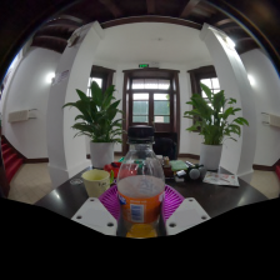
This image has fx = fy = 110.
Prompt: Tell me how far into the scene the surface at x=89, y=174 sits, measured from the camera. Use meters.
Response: Approximately 0.345 m.

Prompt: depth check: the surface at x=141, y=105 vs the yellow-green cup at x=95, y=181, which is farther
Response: The surface at x=141, y=105.

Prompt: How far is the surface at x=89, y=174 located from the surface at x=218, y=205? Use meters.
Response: Approximately 0.466 m.

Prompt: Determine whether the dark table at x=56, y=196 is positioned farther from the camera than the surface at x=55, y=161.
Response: No.

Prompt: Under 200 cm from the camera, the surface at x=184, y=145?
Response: No.

